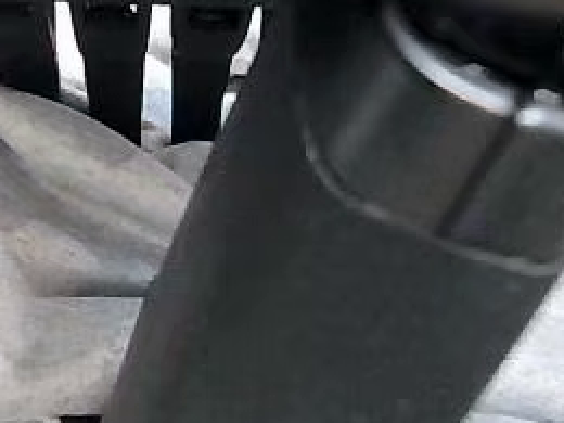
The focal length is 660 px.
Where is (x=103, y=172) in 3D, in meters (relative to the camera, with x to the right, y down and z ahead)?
(-0.031, -0.007, 0.110)

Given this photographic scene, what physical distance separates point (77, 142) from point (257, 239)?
63mm

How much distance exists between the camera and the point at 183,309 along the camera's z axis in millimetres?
65

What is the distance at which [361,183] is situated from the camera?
0.054 metres

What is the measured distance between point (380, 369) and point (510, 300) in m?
0.013

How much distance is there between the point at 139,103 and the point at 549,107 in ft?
0.299

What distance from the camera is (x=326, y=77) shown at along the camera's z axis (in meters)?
0.052

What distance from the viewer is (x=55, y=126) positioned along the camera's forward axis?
0.111 metres

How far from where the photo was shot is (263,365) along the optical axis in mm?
64

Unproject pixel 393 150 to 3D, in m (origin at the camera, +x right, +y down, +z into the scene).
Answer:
(0.008, -0.005, 0.052)

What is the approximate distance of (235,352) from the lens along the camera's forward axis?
64 mm

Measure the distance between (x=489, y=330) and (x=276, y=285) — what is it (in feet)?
0.061

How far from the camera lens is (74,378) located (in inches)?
3.70

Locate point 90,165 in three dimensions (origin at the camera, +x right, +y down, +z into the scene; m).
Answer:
(-0.033, -0.008, 0.109)

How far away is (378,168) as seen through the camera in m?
0.053

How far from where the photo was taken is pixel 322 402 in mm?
66

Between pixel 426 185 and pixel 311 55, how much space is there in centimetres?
1.3
